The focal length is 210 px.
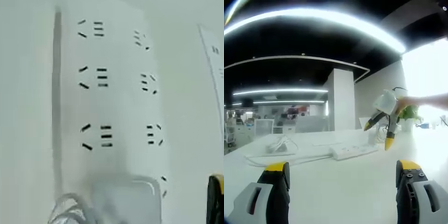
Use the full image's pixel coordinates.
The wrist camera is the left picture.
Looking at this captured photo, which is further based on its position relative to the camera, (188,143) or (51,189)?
(188,143)

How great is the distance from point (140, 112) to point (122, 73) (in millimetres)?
35

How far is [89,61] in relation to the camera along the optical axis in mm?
163

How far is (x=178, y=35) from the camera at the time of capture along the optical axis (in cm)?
27.2

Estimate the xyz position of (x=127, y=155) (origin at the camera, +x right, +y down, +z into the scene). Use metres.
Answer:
(0.012, 0.033, 0.156)

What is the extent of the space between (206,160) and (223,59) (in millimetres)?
184

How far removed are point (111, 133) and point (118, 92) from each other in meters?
0.033

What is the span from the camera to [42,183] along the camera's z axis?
0.500ft

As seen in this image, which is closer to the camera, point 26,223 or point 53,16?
point 26,223

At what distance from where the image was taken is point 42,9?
184 millimetres

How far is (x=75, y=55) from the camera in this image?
16.5cm

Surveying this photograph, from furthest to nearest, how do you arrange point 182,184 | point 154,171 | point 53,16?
point 182,184 > point 53,16 > point 154,171

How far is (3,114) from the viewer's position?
14.9 centimetres

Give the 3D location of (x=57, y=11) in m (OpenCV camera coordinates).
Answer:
(-0.054, -0.101, 0.191)

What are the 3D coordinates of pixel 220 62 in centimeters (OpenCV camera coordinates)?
(18.2, -7.7, 31.2)

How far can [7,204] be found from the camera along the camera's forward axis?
136mm

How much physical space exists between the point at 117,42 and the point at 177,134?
12.1 centimetres

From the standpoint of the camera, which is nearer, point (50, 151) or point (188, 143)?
point (50, 151)

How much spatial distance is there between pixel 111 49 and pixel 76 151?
87 mm

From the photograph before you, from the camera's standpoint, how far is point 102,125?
0.154m

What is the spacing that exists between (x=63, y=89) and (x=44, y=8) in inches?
3.57

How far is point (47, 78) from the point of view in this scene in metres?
0.173

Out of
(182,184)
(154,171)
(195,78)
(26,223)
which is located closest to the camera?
(26,223)
